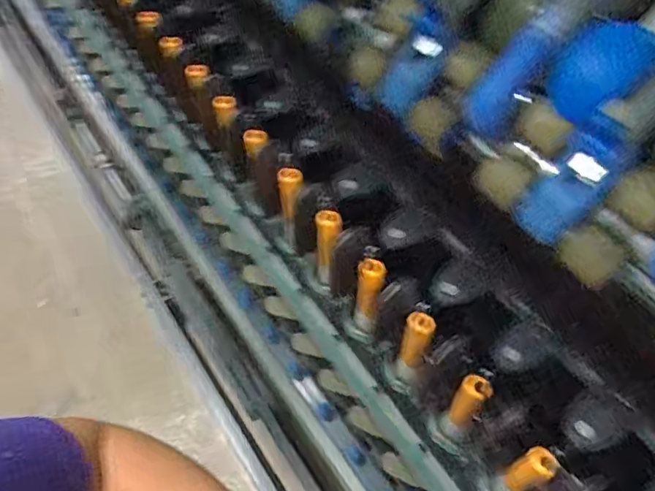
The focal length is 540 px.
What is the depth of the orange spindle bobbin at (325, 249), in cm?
57.7
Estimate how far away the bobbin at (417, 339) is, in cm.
50.4
